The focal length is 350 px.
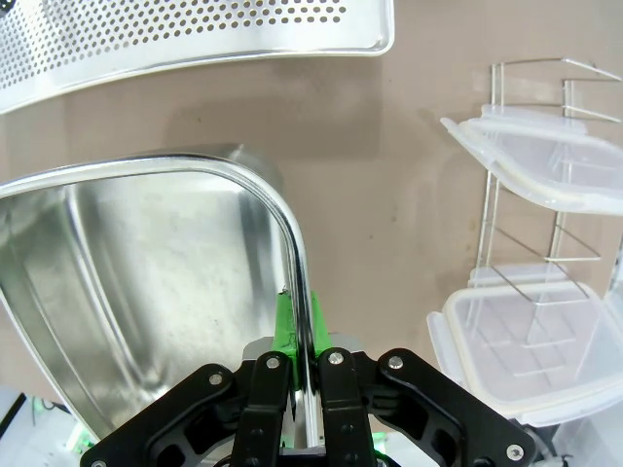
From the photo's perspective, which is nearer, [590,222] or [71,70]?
[71,70]

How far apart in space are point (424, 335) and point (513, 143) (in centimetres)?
21.0

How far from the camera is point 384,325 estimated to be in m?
0.341

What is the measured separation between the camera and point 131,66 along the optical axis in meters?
0.276

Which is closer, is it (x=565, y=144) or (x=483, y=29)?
(x=483, y=29)

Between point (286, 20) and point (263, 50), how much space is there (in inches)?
1.31

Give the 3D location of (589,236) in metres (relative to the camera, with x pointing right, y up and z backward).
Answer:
(0.307, 0.003, -0.313)

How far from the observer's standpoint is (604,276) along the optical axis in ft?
1.069

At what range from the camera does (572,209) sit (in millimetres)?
169

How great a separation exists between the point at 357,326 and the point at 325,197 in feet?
0.430

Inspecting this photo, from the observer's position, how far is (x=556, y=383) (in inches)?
9.57

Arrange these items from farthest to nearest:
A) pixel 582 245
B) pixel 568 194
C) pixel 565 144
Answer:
pixel 582 245, pixel 565 144, pixel 568 194

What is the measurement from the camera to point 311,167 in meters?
0.300

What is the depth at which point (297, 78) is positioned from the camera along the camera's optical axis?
10.96 inches

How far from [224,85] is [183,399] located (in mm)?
266

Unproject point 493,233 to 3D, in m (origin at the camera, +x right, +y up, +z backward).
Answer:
(0.171, 0.007, -0.313)

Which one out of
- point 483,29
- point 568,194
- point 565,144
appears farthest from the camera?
point 565,144

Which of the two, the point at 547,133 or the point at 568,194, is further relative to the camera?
the point at 547,133

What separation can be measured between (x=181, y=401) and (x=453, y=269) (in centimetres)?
29.1

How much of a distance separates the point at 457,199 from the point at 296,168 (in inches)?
5.83

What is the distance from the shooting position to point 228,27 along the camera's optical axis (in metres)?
0.264

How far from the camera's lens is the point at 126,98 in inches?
11.23

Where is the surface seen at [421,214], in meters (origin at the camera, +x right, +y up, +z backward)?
(0.096, 0.023, -0.309)
